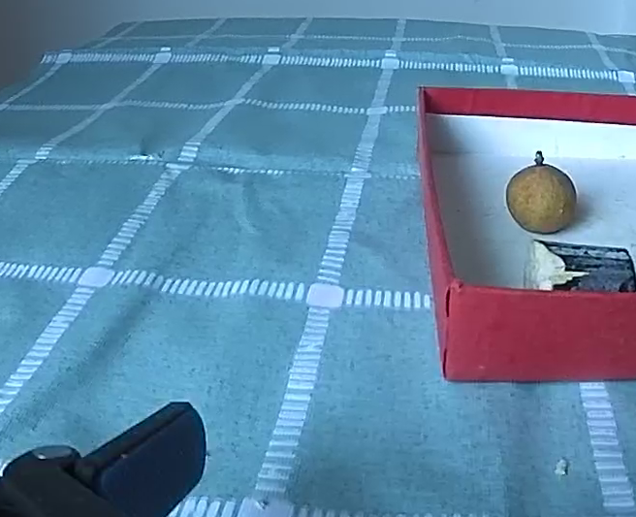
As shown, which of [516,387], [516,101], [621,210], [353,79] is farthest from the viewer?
[353,79]

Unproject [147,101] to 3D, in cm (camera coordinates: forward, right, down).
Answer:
(46.1, -11.4, -10.1)

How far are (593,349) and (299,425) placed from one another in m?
0.088

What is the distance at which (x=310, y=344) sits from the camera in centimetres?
23.6

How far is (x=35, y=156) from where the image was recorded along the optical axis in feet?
1.262

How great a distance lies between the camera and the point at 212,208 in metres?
0.324

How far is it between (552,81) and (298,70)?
186mm

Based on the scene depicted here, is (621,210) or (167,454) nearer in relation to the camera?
(167,454)

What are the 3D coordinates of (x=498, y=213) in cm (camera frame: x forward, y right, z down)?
(30.5, 7.7, -1.9)

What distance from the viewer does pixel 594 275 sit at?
198 mm

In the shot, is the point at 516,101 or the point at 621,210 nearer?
the point at 621,210

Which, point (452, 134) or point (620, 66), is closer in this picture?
point (452, 134)

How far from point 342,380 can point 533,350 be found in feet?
0.192

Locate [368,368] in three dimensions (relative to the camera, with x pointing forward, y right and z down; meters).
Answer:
(0.225, 0.015, 0.034)

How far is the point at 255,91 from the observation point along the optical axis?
47.6 centimetres

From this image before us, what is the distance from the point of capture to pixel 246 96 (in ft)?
1.523

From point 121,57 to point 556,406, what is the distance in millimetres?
476

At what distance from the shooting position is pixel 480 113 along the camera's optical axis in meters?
0.358

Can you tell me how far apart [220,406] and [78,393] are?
46 mm

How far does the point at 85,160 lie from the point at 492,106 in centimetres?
21.8

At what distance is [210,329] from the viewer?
0.244 meters

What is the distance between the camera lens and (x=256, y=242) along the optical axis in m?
0.295

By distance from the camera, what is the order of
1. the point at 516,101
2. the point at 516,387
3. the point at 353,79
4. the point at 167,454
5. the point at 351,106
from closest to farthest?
1. the point at 167,454
2. the point at 516,387
3. the point at 516,101
4. the point at 351,106
5. the point at 353,79
